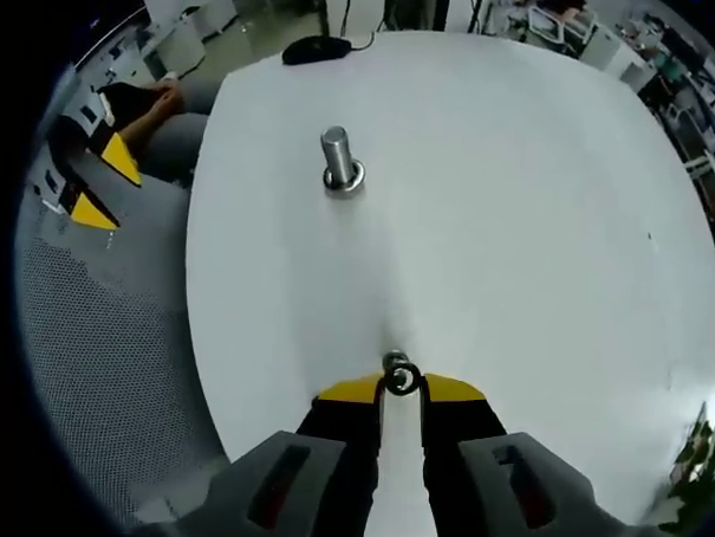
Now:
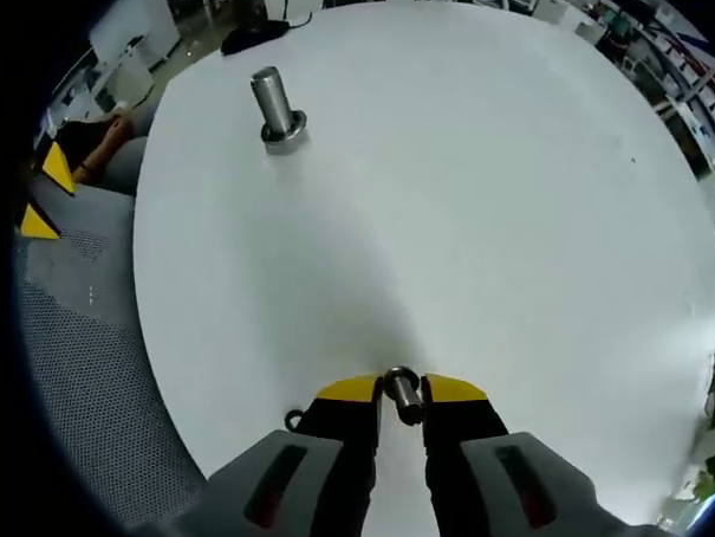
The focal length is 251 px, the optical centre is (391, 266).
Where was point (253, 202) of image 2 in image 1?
[309, 236]
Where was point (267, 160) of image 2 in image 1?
[324, 200]
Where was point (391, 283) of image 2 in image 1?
[410, 326]
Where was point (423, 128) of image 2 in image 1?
[461, 196]
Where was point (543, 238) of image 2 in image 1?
[537, 308]
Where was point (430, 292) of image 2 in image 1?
[437, 338]
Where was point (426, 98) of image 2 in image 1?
[468, 163]
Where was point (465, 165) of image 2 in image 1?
[488, 237]
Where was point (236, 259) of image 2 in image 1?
[290, 282]
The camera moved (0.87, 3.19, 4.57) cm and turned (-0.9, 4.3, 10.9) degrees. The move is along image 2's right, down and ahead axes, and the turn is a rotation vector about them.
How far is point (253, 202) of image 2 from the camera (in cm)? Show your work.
Same point in image 1: (309, 236)
Lens distortion: too large to triangulate
Depth ≈ 15.5 cm
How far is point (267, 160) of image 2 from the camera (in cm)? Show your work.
Same point in image 1: (324, 200)
Lens distortion: too large to triangulate
Depth ≈ 16.4 cm
